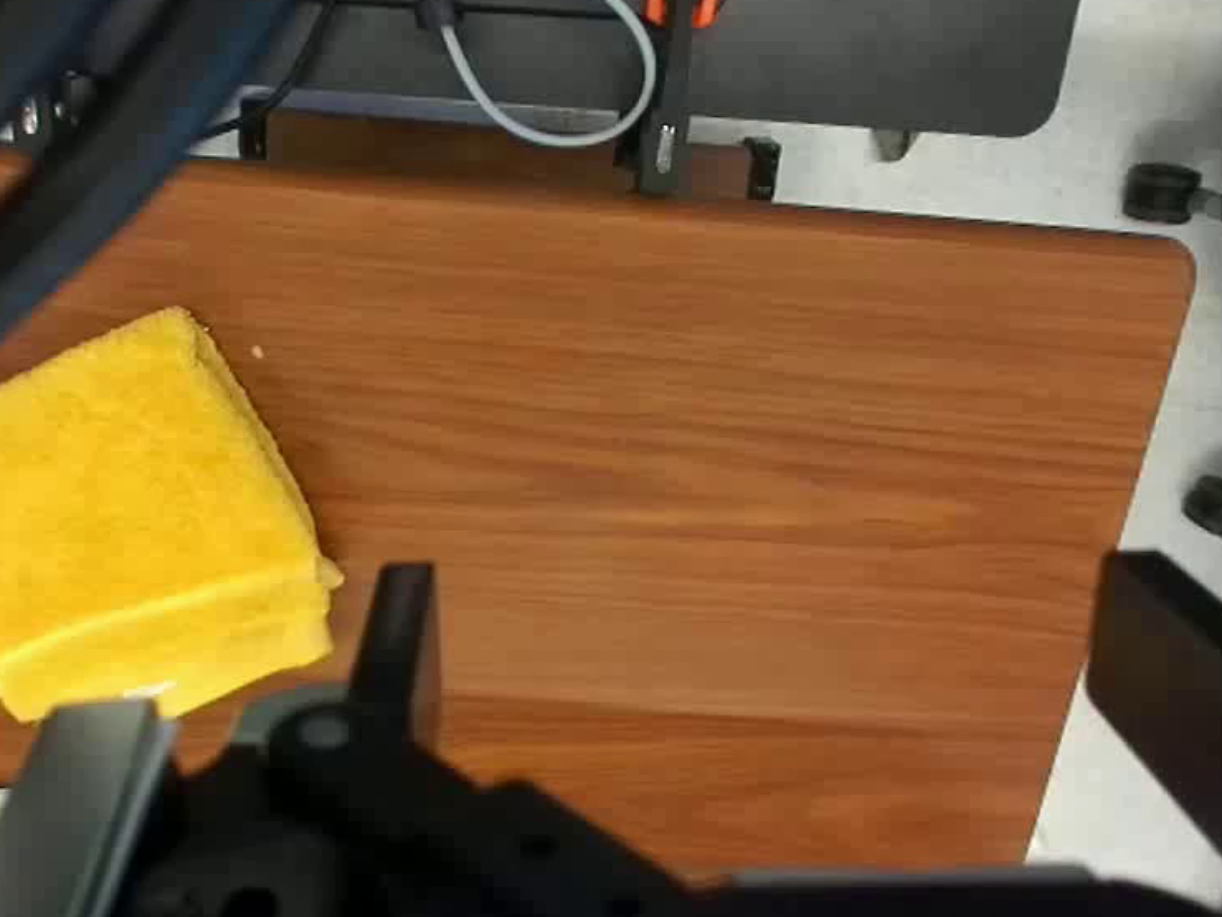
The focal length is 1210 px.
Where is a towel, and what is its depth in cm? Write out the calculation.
Pixel: (89, 514)
Opposite edges: (12, 379), (180, 716)
Size in the image = √((180 − 12)² + (716 − 379)²) = 377 px
True size ≈ 17.2 cm
Depth = focal length × true size ÷ size in the image = 1210 × 17.2 ÷ 377 = 55.2 cm
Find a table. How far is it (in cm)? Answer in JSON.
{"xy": [692, 415], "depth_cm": 54.1}
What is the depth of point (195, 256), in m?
0.514
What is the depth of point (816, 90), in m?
0.527
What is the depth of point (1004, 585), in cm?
57.3
